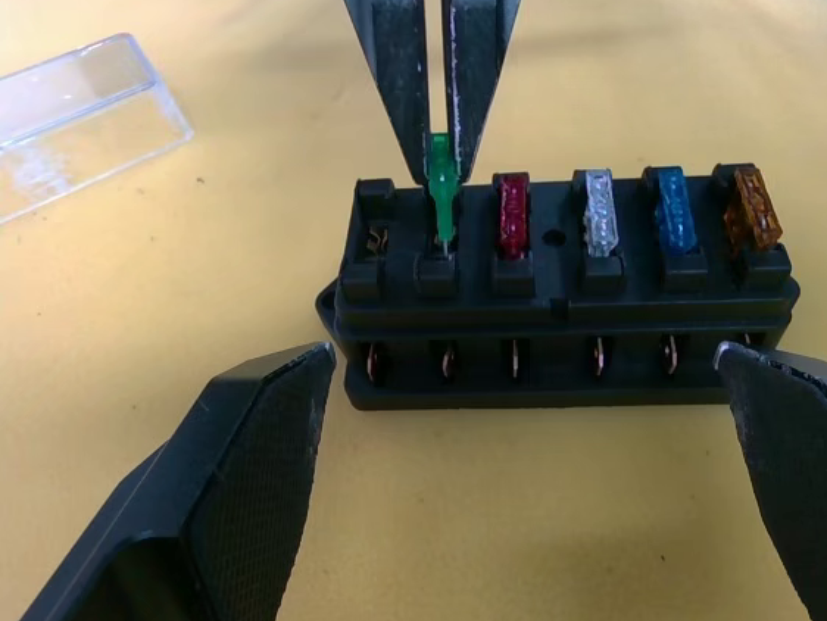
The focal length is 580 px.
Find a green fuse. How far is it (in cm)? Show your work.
Location: (437, 183)
Endpoints: (443, 133), (443, 249)
Size in the image = 249 - 133 = 116 px
Physical size: about 2.4 cm
Depth = focal length * physical size / size in the image = 580 * 2.4 / 116 = 12.0 cm
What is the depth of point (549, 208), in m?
0.133
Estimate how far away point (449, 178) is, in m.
0.111
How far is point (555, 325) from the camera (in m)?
0.121
